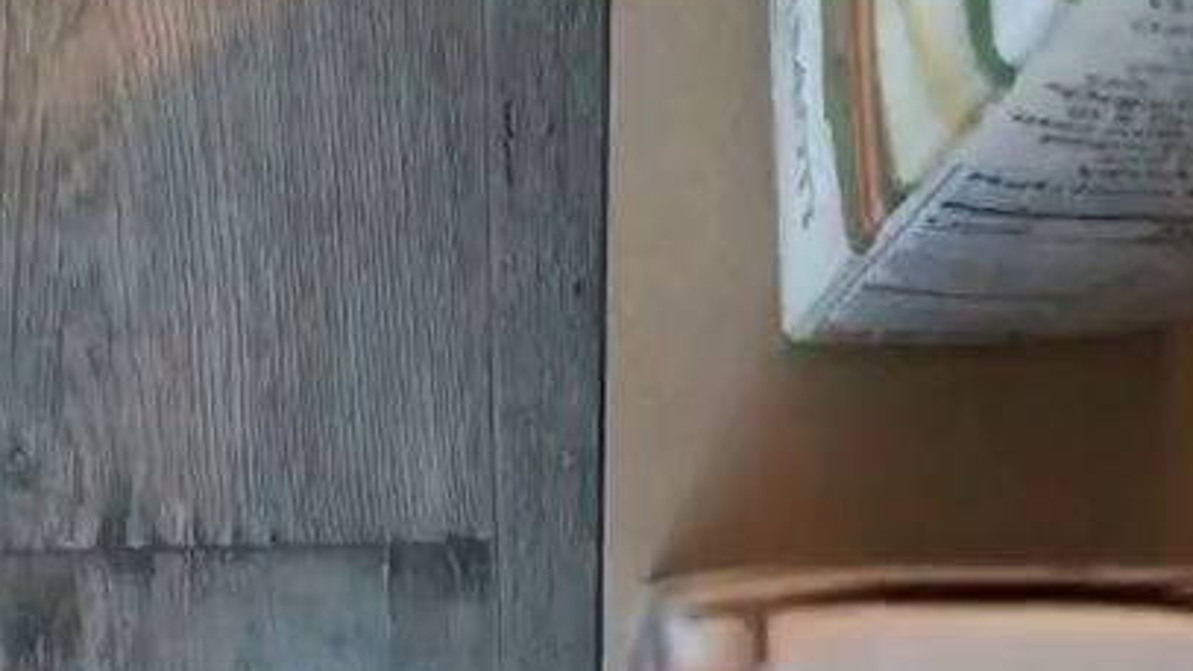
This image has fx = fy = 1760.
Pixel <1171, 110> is 15 cm above the shelf.
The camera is 29 cm above the shelf.
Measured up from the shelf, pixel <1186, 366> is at 0 cm.
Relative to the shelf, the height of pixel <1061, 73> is 16 cm.
